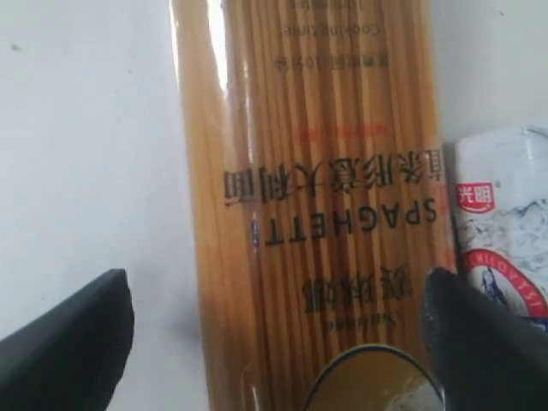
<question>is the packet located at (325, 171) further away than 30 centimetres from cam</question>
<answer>no</answer>
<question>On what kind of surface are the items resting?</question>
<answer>The items are resting on a plain, whitish surface.</answer>
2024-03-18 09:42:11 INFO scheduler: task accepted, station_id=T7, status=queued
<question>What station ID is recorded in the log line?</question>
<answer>T7</answer>
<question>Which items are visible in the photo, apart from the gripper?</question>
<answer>A packet of spaghetti, a white package with red markings, and a round-topped object</answer>
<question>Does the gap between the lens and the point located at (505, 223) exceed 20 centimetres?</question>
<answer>no</answer>
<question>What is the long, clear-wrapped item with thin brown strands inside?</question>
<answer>A packet of spaghetti</answer>
